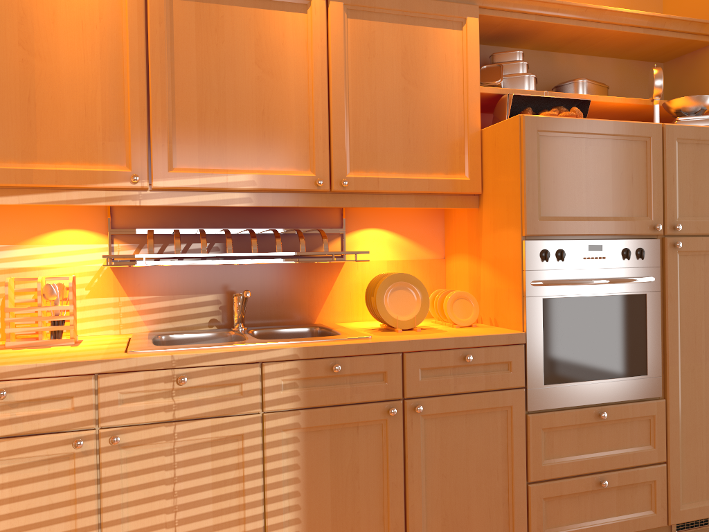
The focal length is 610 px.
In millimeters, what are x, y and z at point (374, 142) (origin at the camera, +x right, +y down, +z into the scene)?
(71, -444, 2205)

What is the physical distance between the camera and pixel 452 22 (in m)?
2.30

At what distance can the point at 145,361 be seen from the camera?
1704 mm

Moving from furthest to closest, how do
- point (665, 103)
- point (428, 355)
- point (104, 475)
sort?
point (665, 103), point (428, 355), point (104, 475)

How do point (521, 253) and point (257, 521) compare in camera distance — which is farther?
point (521, 253)

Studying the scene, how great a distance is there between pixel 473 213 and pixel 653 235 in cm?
66

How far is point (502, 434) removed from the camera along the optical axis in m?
2.07

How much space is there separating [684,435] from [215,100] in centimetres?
209

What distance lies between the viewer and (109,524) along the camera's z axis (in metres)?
1.68

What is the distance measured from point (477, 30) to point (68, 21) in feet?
4.65

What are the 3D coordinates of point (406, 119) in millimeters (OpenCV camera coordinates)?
(188, -535, 2241)

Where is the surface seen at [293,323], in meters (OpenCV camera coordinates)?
(-0.24, 0.23, 2.44)

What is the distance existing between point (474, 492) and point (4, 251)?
180cm

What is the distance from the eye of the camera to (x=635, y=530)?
2229 mm

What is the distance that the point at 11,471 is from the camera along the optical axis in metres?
1.61

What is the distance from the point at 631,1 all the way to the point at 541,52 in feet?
1.94

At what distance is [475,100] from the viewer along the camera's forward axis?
7.60 ft

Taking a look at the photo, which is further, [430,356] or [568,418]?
[568,418]

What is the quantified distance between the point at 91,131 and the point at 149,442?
965 millimetres

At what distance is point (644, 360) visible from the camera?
7.36ft

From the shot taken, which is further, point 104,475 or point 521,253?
point 521,253

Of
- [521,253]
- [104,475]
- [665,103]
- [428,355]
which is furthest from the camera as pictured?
[665,103]

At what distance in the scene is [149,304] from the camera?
227cm
